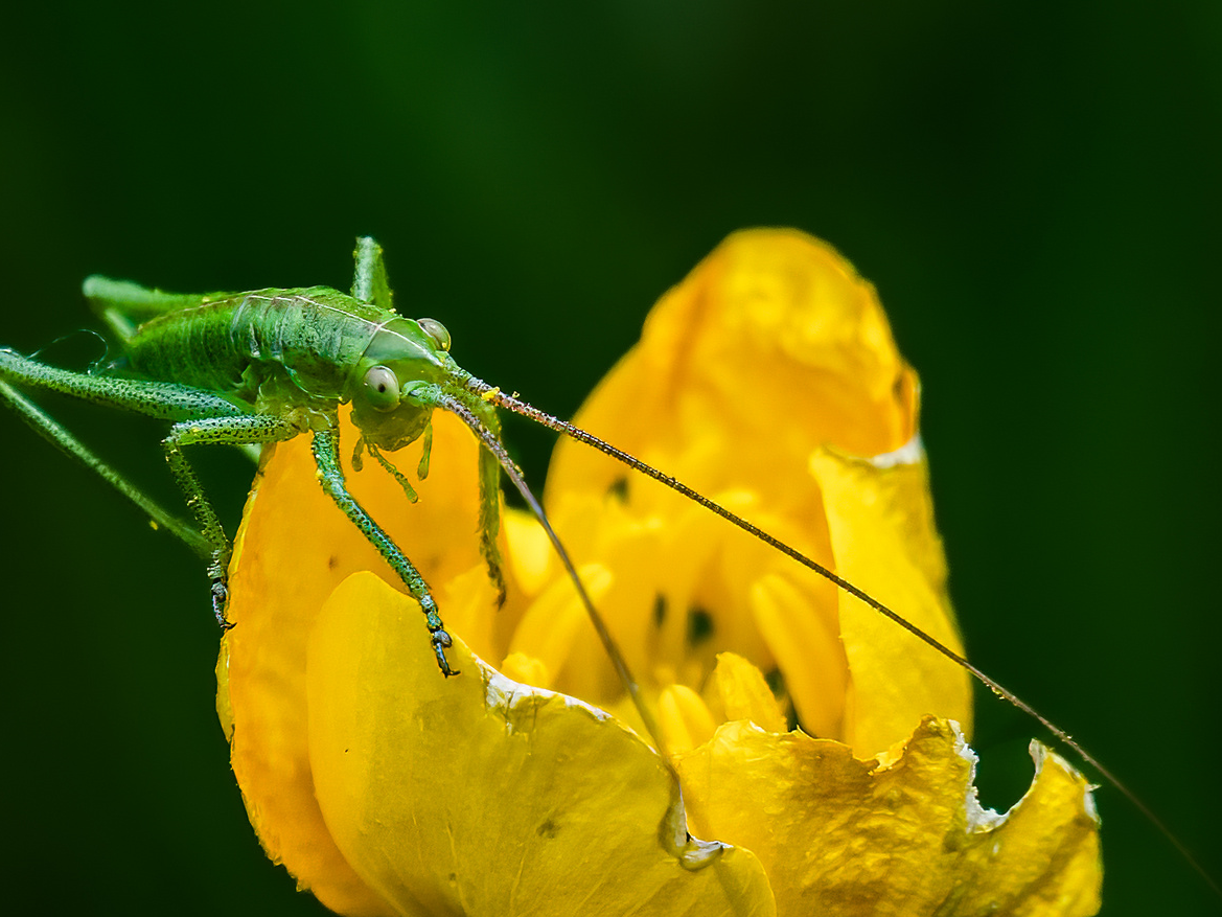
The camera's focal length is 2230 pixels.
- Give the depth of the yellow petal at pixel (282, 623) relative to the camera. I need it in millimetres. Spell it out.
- sixty-three millimetres
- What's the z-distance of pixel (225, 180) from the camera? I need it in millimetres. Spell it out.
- seventy-seven millimetres
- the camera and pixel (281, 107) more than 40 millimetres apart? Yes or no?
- yes
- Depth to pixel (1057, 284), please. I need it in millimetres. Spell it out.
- seventy-two millimetres
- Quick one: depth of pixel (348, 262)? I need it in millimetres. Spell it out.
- eighty-three millimetres
